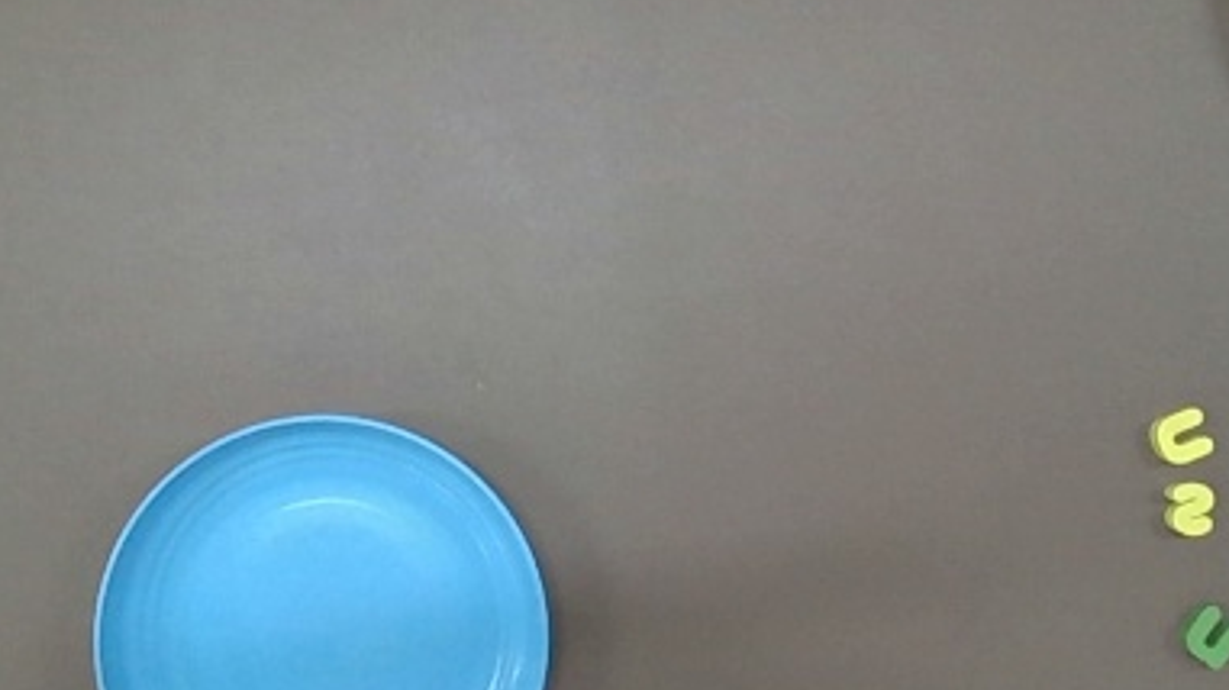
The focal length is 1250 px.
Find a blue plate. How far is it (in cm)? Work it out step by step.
Pixel: (324, 617)
Edge pixels: (95, 641), (546, 641)
Span in pixels = 546 - 95 = 451 px
Real span ≈ 19.8 cm
Distance from the camera = focal length · real span / span in pixels = 1250 · 19.8 / 451 = 54.9 cm
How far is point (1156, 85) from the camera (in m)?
0.583
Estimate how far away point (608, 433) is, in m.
0.573
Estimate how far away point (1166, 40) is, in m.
0.583
